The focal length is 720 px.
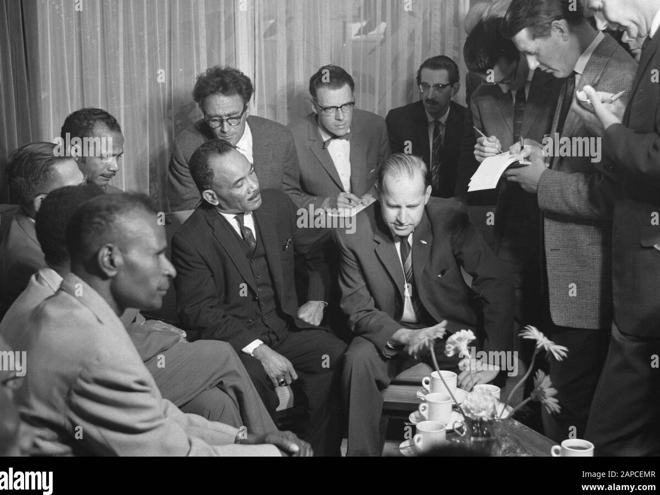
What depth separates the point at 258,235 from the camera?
3034 mm

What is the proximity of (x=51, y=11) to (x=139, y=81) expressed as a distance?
0.60 metres

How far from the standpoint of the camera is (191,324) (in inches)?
111

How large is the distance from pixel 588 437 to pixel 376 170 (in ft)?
5.61

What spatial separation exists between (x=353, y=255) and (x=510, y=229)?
749 millimetres

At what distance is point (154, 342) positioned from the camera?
2533 mm

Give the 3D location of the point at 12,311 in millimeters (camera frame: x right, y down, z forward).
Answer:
(-907, 184, 2049)

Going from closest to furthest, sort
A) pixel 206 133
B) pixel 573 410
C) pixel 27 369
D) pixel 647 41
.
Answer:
pixel 27 369
pixel 647 41
pixel 573 410
pixel 206 133

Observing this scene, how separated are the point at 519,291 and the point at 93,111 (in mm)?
2024

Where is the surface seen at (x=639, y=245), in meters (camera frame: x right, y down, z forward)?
(1.00, -0.01, 2.33)

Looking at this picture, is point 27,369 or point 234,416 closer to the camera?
point 27,369

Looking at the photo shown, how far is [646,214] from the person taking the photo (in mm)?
2298

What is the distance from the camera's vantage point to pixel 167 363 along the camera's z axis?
2.53 m

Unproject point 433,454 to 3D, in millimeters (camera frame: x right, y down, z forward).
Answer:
(262, 523, 1819)

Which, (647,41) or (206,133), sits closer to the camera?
(647,41)

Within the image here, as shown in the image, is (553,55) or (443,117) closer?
(553,55)

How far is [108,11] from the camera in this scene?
408 centimetres

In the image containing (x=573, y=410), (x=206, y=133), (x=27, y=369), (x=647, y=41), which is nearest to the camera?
(x=27, y=369)

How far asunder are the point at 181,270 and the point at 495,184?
4.17 feet

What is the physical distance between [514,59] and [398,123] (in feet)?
2.74

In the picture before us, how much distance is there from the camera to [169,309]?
3.15m

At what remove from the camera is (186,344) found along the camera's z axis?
8.49ft

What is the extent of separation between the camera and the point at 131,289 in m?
1.79
